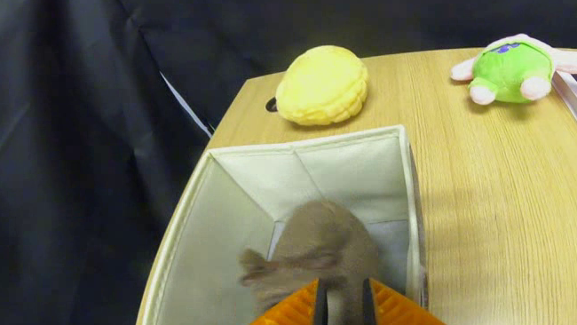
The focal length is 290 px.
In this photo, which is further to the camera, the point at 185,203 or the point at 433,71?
the point at 433,71

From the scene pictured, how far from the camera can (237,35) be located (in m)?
0.728

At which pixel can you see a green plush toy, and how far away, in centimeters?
(508, 71), 29.6 centimeters

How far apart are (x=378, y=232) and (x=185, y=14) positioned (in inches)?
31.51

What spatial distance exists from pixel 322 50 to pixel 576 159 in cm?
45.4

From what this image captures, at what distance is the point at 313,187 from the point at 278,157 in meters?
0.058

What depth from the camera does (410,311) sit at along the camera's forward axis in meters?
0.096

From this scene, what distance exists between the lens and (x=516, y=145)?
12.32 inches

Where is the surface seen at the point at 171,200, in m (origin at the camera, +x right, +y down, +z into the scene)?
(-0.367, 0.130, 0.849)

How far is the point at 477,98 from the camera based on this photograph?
0.351 m

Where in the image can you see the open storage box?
[193,249]

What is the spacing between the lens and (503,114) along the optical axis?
0.351m

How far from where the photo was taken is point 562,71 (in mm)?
267

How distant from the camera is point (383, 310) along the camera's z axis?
10.0 cm

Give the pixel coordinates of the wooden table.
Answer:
(566,249)

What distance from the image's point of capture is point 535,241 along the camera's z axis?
22.6 centimetres

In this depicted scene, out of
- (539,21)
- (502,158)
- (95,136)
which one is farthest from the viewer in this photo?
(95,136)

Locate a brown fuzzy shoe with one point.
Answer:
(322, 245)

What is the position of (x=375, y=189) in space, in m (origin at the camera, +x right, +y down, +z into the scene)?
(0.082, 0.029, 0.264)

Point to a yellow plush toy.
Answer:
[322, 85]

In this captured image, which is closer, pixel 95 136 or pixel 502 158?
pixel 502 158

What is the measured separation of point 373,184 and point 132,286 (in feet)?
2.716
